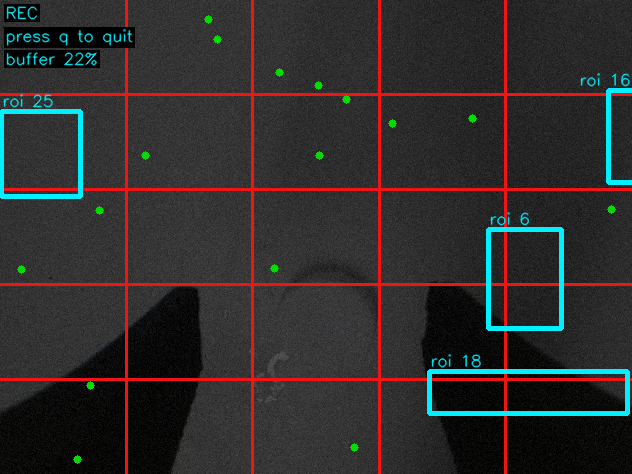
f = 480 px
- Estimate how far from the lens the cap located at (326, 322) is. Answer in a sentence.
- The photo places the cap located at (326, 322) at a depth of 17.9 cm.
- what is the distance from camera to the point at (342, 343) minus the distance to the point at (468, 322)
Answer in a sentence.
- With the point at (468, 322) set to zero depth, the point at (342, 343) sits at 8.3 cm.
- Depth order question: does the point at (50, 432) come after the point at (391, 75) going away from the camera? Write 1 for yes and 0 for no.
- 0
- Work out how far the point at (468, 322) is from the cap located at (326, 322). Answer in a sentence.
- The straight-line distance between the point at (468, 322) and the cap located at (326, 322) is 8.9 cm.
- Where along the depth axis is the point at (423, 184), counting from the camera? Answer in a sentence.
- The distance from the camera to the point at (423, 184) is 18.0 cm.
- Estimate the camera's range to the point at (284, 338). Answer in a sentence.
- Relative to the camera, the point at (284, 338) sits at a depth of 18.2 cm.
